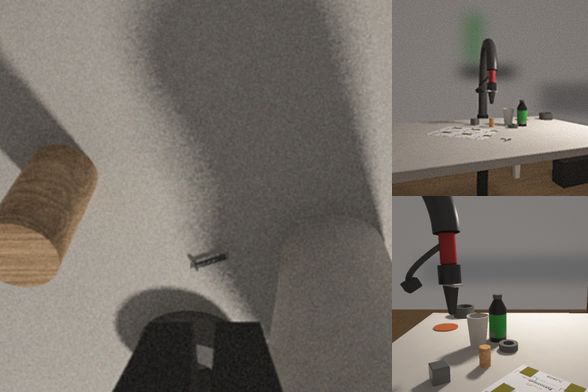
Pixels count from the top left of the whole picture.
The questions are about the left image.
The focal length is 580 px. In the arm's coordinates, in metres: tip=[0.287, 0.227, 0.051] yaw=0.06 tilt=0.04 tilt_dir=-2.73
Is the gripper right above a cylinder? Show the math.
Cylinder: pixel (38, 217)
Spot straight below the gripper: (242, 61)
Error right in the image ≈ -0.068 m
Error up in the image ≈ -0.039 m
Image right, in the arm's axes = (cos(yaw), sin(yaw)) = (cos(0.06), sin(0.06)) = (0.998, 0.060)
Image up, in the arm's axes = (-sin(yaw), cos(yaw)) = (-0.060, 0.998)
Move = error right × image right + error up × image up = -0.068 × (0.998, 0.060) + (-0.039) × (-0.060, 0.998) = (-0.066, -0.043) m
Target = tip + move = (0.287, 0.227) + (-0.066, -0.043) = (0.221, 0.184) m
Distance to move = √((-0.066)² + (-0.043)²) = 0.079 m
Lined up (within 0.02 m)? 0.079 ≥ 0.02, so no
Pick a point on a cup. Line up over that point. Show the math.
Cup: pixel (347, 326)
Spot straight below the gripper: (242, 61)
Error right in the image ≈ 0.036 m
Error up in the image ≈ -0.065 m
Image right, in the arm's axes = (cos(yaw), sin(yaw)) = (cos(0.06), sin(0.06)) = (0.998, 0.060)
Image up, in the arm's axes = (-sin(yaw), cos(yaw)) = (-0.060, 0.998)
Move = error right × image right + error up × image up = 0.036 × (0.998, 0.060) + (-0.065) × (-0.060, 0.998) = (0.040, -0.063) m
Target = tip + move = (0.287, 0.227) + (0.040, -0.063) = (0.327, 0.164) m
Distance to move = √(0.040² + (-0.063)²) = 0.075 m
Lined up already (within 0.02 m)? 0.075 ≥ 0.02, so no
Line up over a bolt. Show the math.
Bolt: pixel (208, 262)
Spot straight below the gripper: (242, 61)
Error right in the image ≈ -0.018 m
Error up in the image ≈ -0.096 m
Image right, in the arm's axes = (cos(yaw), sin(yaw)) = (cos(0.06), sin(0.06)) = (0.998, 0.060)
Image up, in the arm's axes = (-sin(yaw), cos(yaw)) = (-0.060, 0.998)
Move = error right × image right + error up × image up = -0.018 × (0.998, 0.060) + (-0.096) × (-0.060, 0.998) = (-0.012, -0.097) m
Target = tip + move = (0.287, 0.227) + (-0.012, -0.097) = (0.275, 0.130) m
Distance to move = √((-0.012)² + (-0.097)²) = 0.098 m
Lined up already (within 0.02 m)? 0.098 ≥ 0.02, so no
